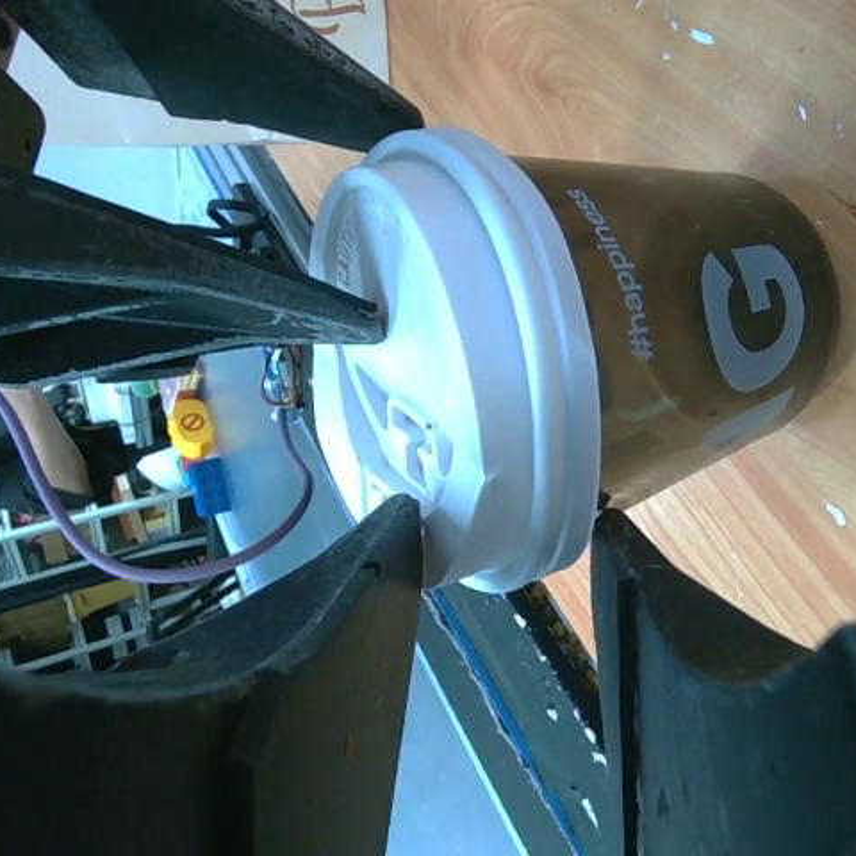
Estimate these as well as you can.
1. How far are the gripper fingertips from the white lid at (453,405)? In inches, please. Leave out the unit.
1.5
